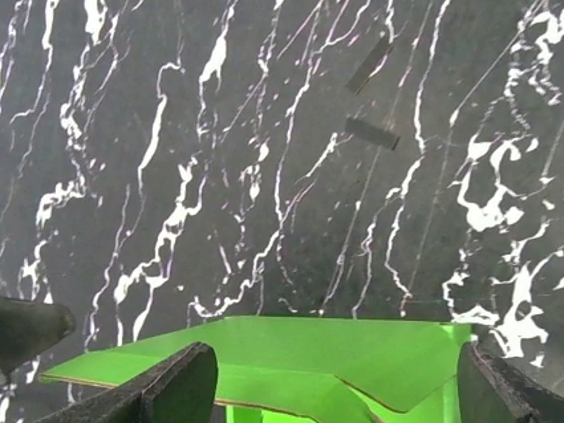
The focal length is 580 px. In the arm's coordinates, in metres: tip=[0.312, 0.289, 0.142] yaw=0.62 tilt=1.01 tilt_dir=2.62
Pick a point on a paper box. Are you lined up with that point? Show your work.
Paper box: pixel (336, 386)
Going straight down, the gripper lands at: (496, 327)
Offset right in the picture ≈ -0.018 m
Offset up in the picture ≈ -0.014 m
Picture right, in the arm's axes = (cos(yaw), sin(yaw)) = (cos(0.62), sin(0.62)) = (0.814, 0.581)
Picture up, in the arm's axes = (-sin(yaw), cos(yaw)) = (-0.581, 0.814)
Move = offset right × picture right + offset up × picture up = -0.018 × (0.814, 0.581) + (-0.014) × (-0.581, 0.814) = (-0.007, -0.022) m
Goal = tip + move = (0.312, 0.289) + (-0.007, -0.022) = (0.305, 0.267) m
Distance to move = √((-0.007)² + (-0.022)²) = 0.023 m
Lined up (within 0.02 m)? 0.023 ≥ 0.02, so no
